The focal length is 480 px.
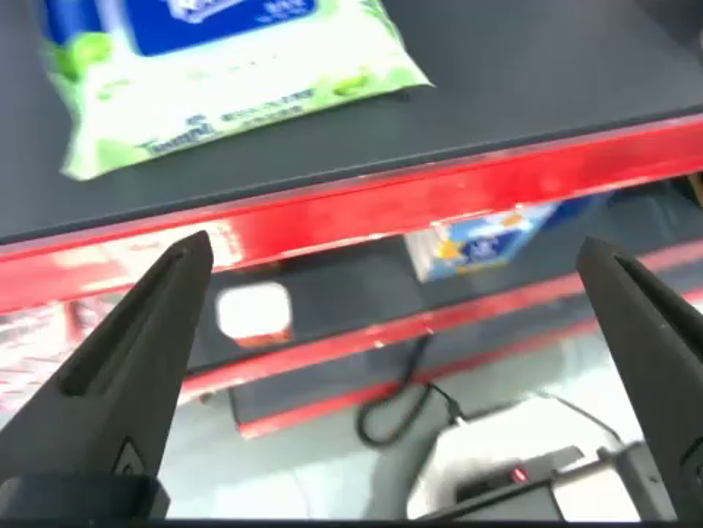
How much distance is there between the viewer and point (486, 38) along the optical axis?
0.324m

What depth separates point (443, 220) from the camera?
1.030ft

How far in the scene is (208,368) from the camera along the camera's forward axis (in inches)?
25.91

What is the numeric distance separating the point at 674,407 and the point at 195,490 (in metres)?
1.191

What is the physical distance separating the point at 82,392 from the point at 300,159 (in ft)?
0.718

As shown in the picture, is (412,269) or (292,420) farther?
(292,420)

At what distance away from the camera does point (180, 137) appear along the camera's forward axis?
264mm

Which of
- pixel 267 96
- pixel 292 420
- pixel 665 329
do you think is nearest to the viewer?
pixel 665 329

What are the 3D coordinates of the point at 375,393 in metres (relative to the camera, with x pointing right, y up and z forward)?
(0.059, -0.290, 1.079)

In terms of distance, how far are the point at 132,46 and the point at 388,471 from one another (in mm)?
1066

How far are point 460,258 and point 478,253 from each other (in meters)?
0.025

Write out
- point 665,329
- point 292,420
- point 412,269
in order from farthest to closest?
1. point 292,420
2. point 412,269
3. point 665,329

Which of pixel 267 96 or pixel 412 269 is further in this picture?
pixel 412 269

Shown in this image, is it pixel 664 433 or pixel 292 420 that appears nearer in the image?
pixel 664 433

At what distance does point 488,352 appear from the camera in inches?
42.75

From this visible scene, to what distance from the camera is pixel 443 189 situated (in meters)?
0.296

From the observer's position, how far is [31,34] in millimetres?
312

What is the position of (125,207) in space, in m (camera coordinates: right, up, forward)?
(-0.124, 0.031, 0.271)

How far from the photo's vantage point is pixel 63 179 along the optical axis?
277 mm

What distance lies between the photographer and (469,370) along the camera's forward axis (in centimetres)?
118.8

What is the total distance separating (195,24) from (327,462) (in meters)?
1.042

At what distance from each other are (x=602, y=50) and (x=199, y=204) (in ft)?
0.931

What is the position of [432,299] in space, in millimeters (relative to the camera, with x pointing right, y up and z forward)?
(121, -52, 700)
